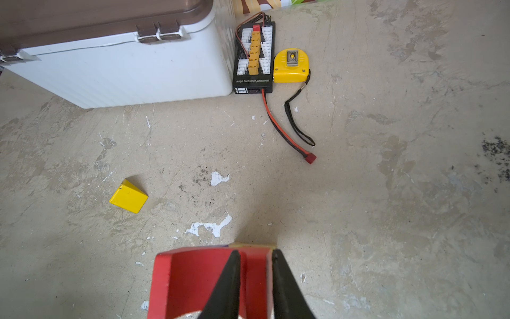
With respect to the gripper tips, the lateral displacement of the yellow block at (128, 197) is 0.188 m to the left.
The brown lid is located 0.291 m from the end effector's fingertips.
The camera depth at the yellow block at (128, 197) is 0.271 m.
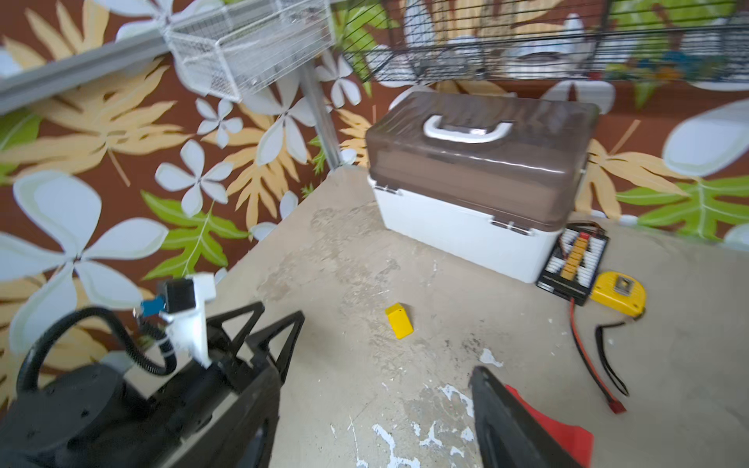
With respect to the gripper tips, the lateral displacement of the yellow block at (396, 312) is 0.041 m to the right.
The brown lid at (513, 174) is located 0.317 m from the end effector's fingertips.
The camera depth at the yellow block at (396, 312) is 0.431 m.
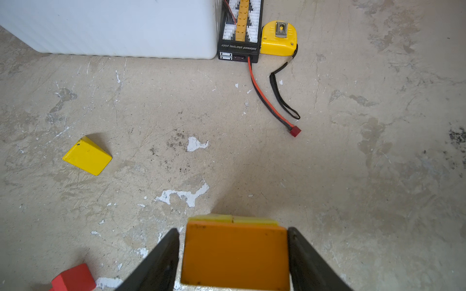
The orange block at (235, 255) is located 0.009 m from the end effector's fingertips.
